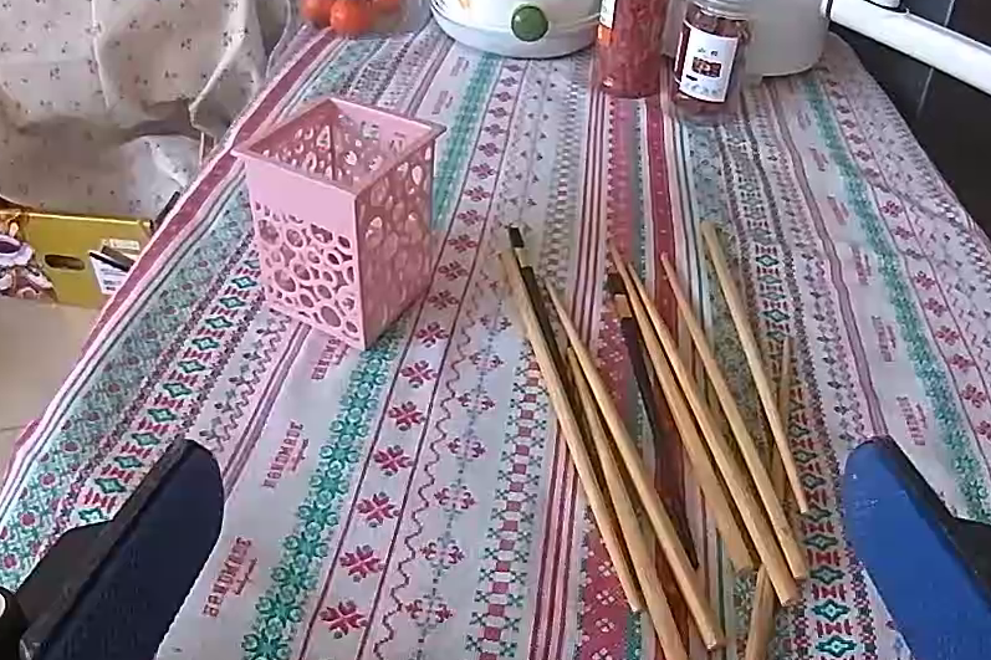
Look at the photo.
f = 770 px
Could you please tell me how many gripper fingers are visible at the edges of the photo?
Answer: Two gripper fingers.
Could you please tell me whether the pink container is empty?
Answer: Yes, the pink container appears to be empty.
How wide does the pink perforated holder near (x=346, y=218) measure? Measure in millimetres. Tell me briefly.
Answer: Something like 94 mm.
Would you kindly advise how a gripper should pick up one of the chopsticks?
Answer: Please grasp a single chopstick gently near its middle and lift it slowly so the others aren't disturbed.
